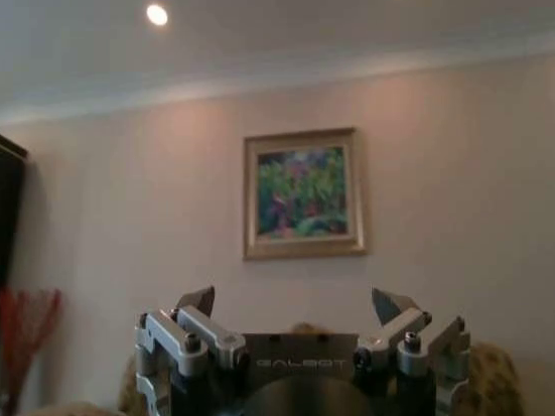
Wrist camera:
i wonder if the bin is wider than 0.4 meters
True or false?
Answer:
I can't tell, because I don't see any bin.
